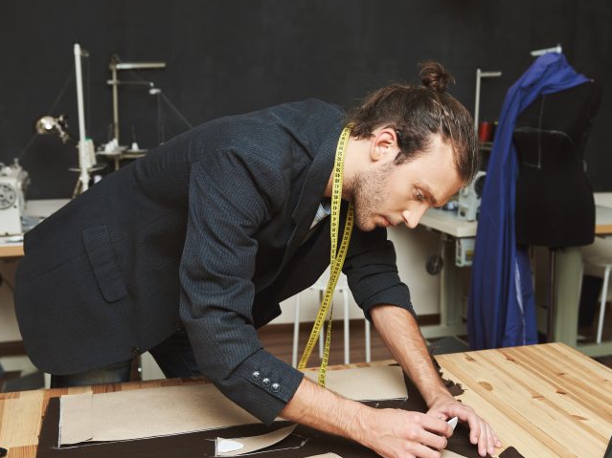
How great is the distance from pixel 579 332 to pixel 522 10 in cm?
204

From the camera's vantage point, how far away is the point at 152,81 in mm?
4248

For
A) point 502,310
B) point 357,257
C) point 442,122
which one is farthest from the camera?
point 502,310

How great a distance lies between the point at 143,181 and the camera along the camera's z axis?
1571mm

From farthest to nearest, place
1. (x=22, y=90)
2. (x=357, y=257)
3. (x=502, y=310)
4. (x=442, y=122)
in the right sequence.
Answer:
(x=22, y=90)
(x=502, y=310)
(x=357, y=257)
(x=442, y=122)

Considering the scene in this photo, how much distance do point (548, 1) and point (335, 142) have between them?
12.4 ft

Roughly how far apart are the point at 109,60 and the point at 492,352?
308 centimetres

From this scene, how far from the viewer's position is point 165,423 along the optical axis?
1367mm

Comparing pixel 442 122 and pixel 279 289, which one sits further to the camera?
pixel 279 289

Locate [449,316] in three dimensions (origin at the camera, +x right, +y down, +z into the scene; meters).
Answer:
(0.85, 0.52, 4.38)

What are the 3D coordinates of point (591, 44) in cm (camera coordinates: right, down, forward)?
(185, -120, 476)

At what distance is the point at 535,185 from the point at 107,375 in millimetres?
2247

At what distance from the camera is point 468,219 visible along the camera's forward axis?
12.1 feet

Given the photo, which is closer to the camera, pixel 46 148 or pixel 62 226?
pixel 62 226

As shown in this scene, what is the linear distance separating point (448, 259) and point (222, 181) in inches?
125

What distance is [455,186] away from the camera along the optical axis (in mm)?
1373

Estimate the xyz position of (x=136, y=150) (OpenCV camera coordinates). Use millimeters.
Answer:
(-901, -417, 4131)

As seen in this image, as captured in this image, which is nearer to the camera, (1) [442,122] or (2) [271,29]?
(1) [442,122]

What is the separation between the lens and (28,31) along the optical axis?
4079 millimetres

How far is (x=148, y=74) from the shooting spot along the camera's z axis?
13.9 feet

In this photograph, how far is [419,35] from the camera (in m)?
4.51

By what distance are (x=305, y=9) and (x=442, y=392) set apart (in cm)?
334

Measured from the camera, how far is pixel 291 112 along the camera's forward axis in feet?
4.82
